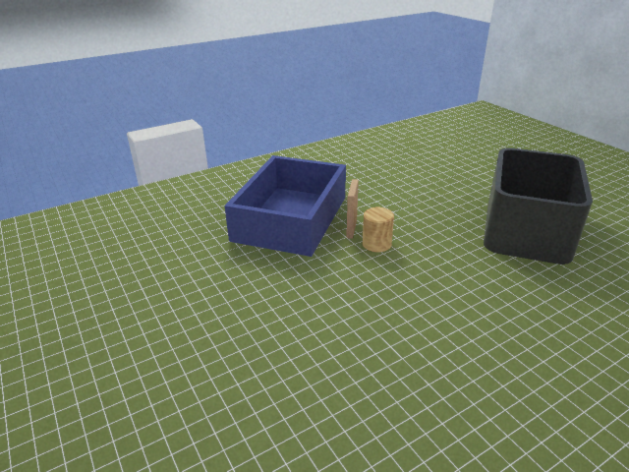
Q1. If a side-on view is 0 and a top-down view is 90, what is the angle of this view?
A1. 33°.

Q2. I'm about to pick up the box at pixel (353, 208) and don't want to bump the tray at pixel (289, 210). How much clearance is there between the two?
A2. 2.1 centimetres.

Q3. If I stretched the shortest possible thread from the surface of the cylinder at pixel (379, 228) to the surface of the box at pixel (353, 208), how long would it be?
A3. 1.2 centimetres.

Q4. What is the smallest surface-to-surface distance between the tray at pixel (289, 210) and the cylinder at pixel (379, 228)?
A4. 4.5 centimetres.

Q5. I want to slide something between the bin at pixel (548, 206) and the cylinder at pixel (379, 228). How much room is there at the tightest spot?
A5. 10.1 centimetres.

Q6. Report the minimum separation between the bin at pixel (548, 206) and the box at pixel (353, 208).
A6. 14.3 centimetres.

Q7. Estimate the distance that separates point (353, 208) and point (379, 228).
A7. 3.9 centimetres.

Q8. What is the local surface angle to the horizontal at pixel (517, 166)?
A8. 90°.

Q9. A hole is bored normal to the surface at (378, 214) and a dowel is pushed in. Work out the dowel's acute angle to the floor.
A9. 90°.

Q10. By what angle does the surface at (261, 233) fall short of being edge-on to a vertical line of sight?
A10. 0°.

